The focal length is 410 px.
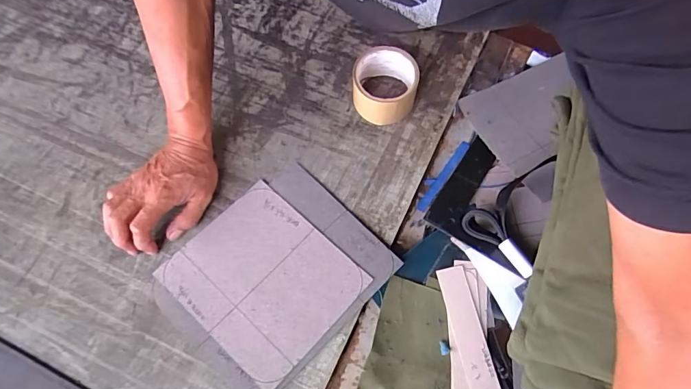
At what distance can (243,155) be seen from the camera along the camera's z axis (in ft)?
1.799

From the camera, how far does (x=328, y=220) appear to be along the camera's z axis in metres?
0.500

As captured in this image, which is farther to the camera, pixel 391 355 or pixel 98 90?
pixel 98 90

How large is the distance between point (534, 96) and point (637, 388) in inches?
17.10

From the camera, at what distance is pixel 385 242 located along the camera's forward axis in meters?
0.489

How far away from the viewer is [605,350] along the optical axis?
31.6 centimetres

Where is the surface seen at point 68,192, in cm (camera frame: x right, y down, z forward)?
(-34.2, -0.1, 53.7)

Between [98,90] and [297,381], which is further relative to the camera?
[98,90]

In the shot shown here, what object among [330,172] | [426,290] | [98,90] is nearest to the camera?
[426,290]

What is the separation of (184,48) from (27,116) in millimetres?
293

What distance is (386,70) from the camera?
1.918ft

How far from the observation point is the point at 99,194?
535 mm

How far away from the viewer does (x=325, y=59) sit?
2.005ft

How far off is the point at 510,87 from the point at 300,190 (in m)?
0.349

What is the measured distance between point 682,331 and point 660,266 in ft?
0.143

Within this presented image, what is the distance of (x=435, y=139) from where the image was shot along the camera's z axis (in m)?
0.549

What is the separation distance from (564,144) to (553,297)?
0.537ft

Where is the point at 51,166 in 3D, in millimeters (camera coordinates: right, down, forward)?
(-371, -34, 555)

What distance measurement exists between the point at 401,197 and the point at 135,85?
0.403 metres

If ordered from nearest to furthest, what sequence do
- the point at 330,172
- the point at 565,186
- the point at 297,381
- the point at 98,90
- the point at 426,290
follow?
the point at 565,186, the point at 297,381, the point at 426,290, the point at 330,172, the point at 98,90

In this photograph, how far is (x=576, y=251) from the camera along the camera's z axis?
0.348 meters

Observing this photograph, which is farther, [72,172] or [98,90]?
[98,90]

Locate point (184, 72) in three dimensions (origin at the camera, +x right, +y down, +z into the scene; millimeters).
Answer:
(-171, -130, 464)
